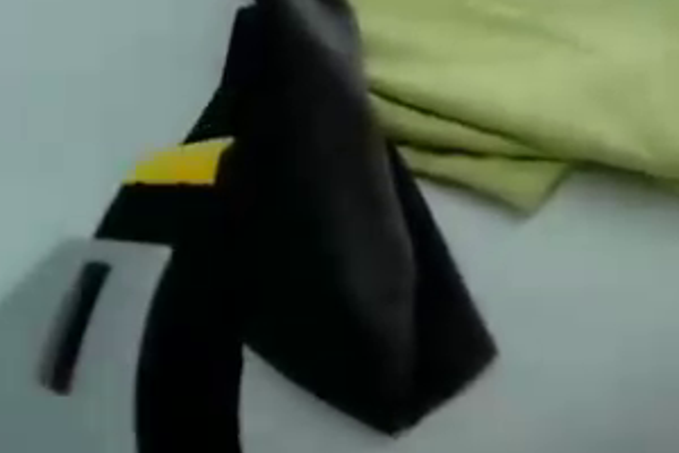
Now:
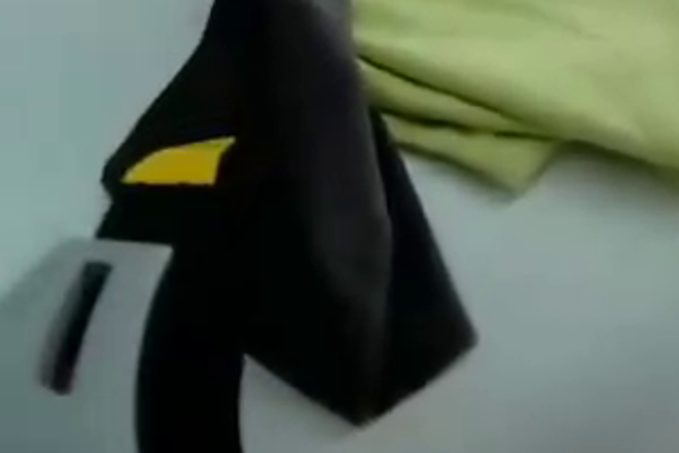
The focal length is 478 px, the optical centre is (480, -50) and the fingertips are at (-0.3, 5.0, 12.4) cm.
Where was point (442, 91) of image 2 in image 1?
[453, 120]
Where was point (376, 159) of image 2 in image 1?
[394, 188]
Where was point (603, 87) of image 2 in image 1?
[608, 104]
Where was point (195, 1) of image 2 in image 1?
[210, 48]
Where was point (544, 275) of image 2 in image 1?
[557, 288]
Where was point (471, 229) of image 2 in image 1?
[487, 250]
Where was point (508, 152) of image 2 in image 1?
[518, 175]
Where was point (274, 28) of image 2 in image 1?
[287, 69]
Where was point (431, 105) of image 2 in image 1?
[443, 134]
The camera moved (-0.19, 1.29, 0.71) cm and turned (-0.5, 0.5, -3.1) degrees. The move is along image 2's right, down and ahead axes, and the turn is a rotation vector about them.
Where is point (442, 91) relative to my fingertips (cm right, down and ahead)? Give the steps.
In image 1: (453, 120)
Lens distortion: too large to triangulate
Estimated depth ~ 19.1 cm
Right of the camera ~ -1.6 cm
Down from the camera ~ 5.8 cm
Offset = (right, down, depth) - fingertips = (-1.6, 5.8, 19.1) - (-0.3, 5.0, 12.4) = (-1.3, 0.8, 6.7) cm
Between the fingers? no
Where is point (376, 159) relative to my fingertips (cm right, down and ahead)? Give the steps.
In image 1: (394, 188)
Lens distortion: too large to triangulate
Estimated depth ~ 15.1 cm
Right of the camera ~ -3.6 cm
Down from the camera ~ 7.2 cm
Offset = (right, down, depth) - fingertips = (-3.6, 7.2, 15.1) - (-0.3, 5.0, 12.4) = (-3.3, 2.2, 2.7) cm
Between the fingers? no
